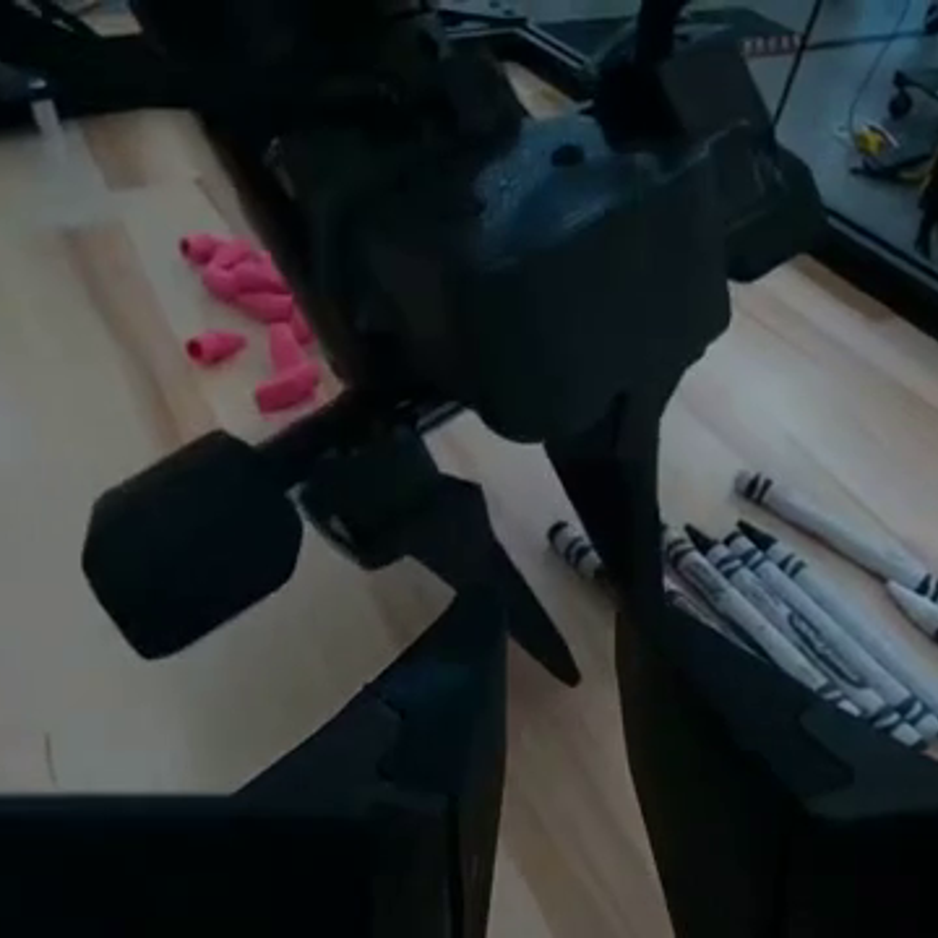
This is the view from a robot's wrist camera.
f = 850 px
**Lateral offset, tool tip to the grey crayons located at x=806, y=613, in cm?**
right 8.1 centimeters

**Measured only along the gripper's pointing direction, how far away from the fingertips is the grey crayons located at x=806, y=613, in cm?**
12.0 centimeters

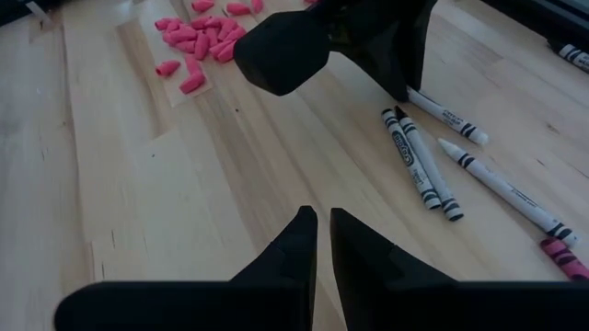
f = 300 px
**Lateral offset, tool tip to the magenta crayon located at x=562, y=256, in cm?**
right 12.9 centimeters

**Measured only along the gripper's pointing direction, how far away from the fingertips is the magenta crayon located at x=562, y=256, in cm?**
3.5 centimeters

